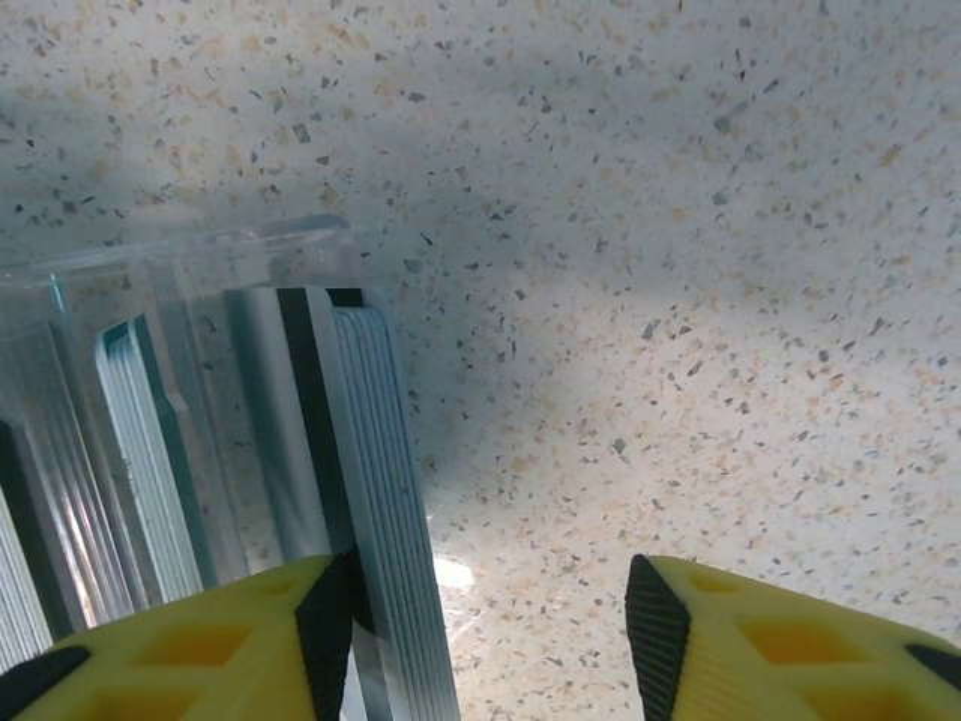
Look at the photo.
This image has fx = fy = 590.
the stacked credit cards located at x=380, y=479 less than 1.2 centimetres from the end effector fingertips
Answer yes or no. No
